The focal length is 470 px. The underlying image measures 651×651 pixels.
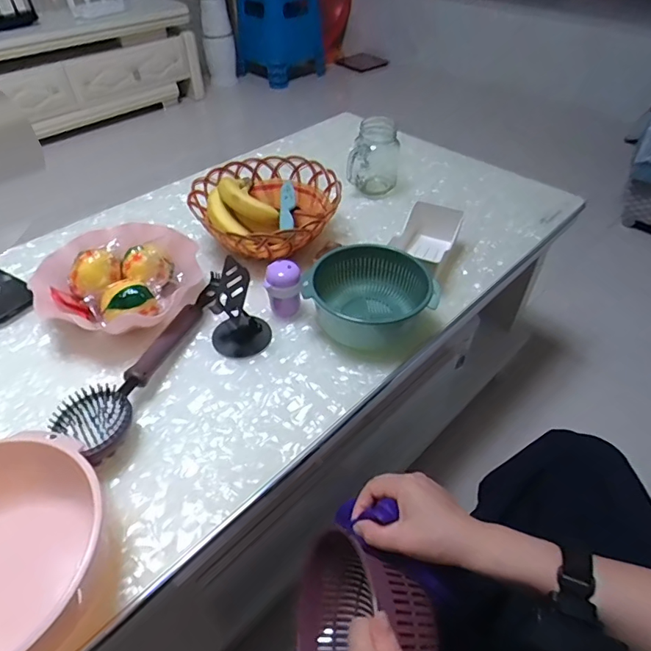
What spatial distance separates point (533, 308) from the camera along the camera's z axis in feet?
4.112

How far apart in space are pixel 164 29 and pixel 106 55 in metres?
0.314

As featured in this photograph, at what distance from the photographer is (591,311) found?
1.288m

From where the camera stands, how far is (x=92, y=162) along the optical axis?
7.279 ft

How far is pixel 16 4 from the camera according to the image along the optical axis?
76.93 inches

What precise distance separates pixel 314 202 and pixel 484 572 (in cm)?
63.5

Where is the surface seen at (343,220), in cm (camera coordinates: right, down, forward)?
(3.4, -19.7, 88.2)

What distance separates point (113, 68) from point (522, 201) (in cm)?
206.0

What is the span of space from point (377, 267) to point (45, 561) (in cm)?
53.4

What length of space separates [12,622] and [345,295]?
515 mm

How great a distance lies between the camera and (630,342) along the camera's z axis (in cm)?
127.4

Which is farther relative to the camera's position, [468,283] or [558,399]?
[558,399]

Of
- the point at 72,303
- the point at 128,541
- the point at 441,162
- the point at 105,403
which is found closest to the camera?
the point at 128,541

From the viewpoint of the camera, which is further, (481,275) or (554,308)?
(554,308)

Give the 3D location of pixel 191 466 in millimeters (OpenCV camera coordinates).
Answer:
(-150, 157, 526)

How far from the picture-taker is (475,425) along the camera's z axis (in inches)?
62.36

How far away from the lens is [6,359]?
635 mm

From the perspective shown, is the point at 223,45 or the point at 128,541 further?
the point at 223,45

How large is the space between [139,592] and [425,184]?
2.729 feet

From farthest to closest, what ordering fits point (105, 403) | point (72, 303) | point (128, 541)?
point (72, 303), point (105, 403), point (128, 541)

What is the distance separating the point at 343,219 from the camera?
882 millimetres

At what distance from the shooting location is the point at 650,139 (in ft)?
3.800

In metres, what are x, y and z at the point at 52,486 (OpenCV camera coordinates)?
(-0.281, 0.165, 0.486)
